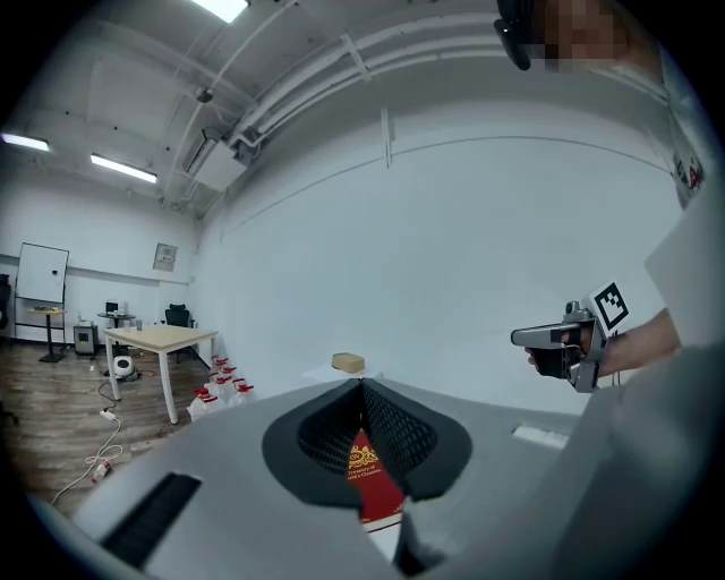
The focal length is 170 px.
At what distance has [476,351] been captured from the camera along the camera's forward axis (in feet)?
2.235

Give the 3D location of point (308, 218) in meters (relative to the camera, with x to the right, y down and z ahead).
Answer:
(-0.429, -0.584, 1.265)

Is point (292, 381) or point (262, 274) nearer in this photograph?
point (292, 381)

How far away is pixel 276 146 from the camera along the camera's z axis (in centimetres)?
177.4

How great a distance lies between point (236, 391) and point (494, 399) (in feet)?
5.692

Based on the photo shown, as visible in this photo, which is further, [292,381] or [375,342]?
[292,381]

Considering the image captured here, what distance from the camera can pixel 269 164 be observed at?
184.4 centimetres

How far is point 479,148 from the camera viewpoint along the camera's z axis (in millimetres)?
722

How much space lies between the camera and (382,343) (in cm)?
89.4

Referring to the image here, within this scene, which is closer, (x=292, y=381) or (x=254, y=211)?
(x=292, y=381)

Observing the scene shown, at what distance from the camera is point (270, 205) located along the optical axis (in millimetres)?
1570

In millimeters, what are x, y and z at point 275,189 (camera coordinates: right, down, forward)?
(-961, -1128, 1612)

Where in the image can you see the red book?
(372,482)

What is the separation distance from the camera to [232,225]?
2039 mm

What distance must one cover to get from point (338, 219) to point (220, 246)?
90.90 inches

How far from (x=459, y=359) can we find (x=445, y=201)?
816 mm

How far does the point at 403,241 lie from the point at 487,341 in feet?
2.133

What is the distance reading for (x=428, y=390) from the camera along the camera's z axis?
29.73 inches
